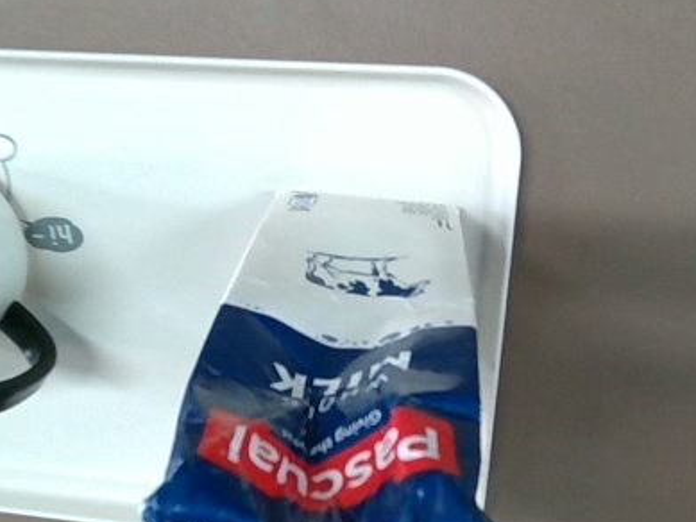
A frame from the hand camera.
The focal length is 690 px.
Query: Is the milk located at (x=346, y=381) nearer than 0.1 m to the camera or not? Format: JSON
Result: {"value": false}
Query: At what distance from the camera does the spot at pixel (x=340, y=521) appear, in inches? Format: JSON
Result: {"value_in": 4.5}
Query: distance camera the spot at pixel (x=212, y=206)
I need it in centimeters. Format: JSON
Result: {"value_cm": 29.8}
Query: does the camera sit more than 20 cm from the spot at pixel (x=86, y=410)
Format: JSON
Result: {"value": true}
